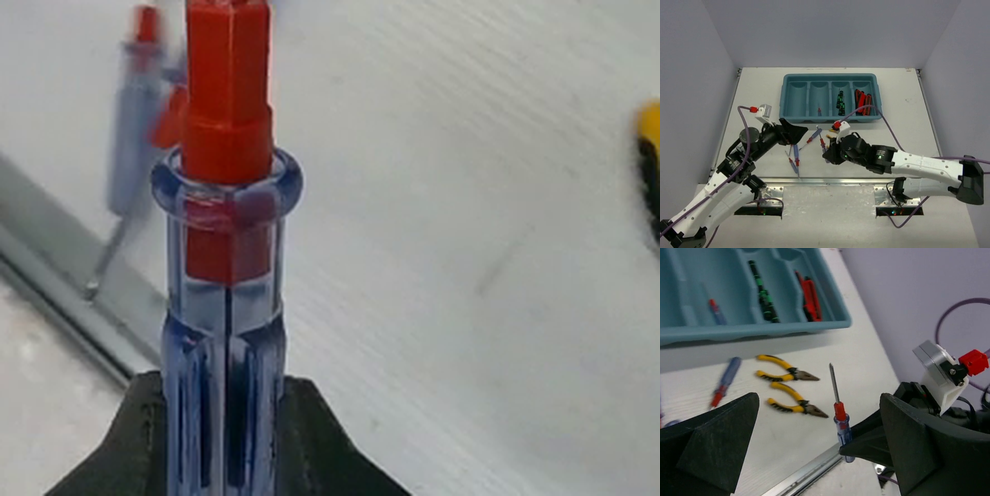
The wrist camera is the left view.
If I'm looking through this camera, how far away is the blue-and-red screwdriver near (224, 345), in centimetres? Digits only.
12
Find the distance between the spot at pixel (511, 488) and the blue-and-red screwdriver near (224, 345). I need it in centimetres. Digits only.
20
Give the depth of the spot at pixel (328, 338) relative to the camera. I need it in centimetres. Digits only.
32
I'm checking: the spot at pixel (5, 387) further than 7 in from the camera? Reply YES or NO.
YES.
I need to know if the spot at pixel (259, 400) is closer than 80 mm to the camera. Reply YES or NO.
NO.
